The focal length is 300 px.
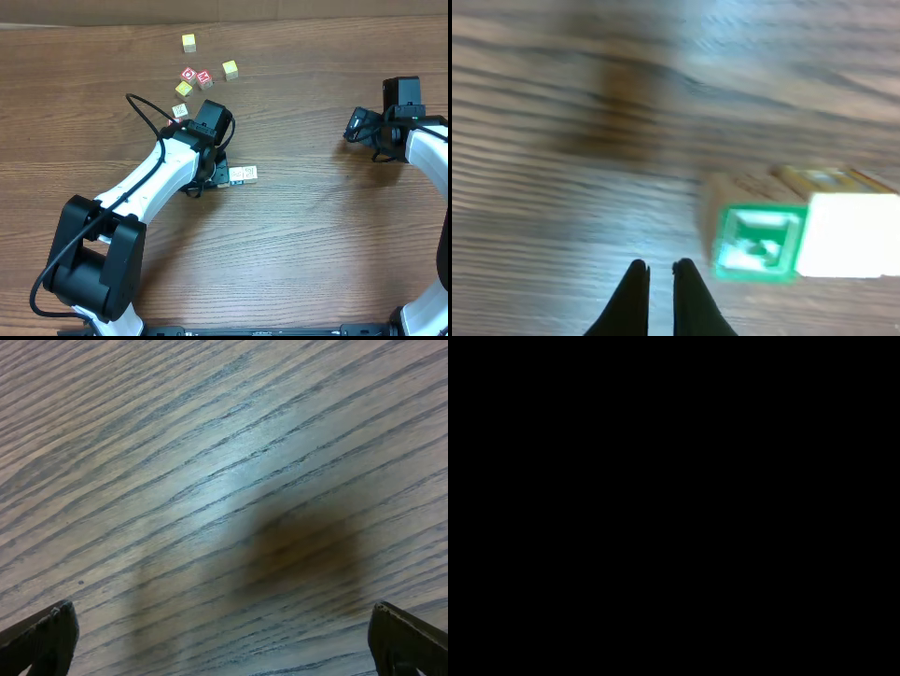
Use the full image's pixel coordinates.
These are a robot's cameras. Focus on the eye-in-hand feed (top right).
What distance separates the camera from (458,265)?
12.6cm

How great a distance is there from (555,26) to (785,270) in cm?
11.2

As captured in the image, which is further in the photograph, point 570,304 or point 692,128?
point 570,304

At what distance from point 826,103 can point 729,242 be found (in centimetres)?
6.7

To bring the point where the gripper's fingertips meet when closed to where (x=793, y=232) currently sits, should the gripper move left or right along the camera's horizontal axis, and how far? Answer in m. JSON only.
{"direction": "right", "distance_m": 0.043}

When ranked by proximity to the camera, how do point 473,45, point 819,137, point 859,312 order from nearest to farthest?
point 473,45
point 819,137
point 859,312

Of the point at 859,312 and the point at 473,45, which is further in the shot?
the point at 859,312

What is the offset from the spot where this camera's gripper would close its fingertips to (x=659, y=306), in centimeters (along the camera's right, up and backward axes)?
(-0.1, -3.1, -4.7)

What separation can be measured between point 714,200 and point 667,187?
0.77 inches

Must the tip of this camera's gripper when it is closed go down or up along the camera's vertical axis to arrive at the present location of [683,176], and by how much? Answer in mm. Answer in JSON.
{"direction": "up", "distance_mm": 31}

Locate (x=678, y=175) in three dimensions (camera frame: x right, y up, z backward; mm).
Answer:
(1, -3, -122)

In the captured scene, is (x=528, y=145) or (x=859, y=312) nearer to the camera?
(x=528, y=145)

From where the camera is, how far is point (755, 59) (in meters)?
0.111

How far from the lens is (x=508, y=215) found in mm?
121

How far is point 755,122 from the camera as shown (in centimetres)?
11.9

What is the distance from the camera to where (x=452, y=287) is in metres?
0.129

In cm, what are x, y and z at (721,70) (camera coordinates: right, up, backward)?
(1.6, 3.5, -11.1)

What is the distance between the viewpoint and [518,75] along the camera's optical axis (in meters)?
0.105

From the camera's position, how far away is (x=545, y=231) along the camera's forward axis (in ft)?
0.410

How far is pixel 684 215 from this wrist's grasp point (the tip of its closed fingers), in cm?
3.8

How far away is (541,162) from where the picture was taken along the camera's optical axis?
0.379 ft

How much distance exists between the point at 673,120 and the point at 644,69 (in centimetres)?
2.1

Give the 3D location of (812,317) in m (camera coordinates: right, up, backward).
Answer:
(0.067, -0.074, -0.153)

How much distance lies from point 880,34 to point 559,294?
16.7 cm

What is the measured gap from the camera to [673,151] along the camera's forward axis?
0.391 ft

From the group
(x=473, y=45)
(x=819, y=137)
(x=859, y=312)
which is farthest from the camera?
(x=859, y=312)

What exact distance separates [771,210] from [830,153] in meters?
0.050
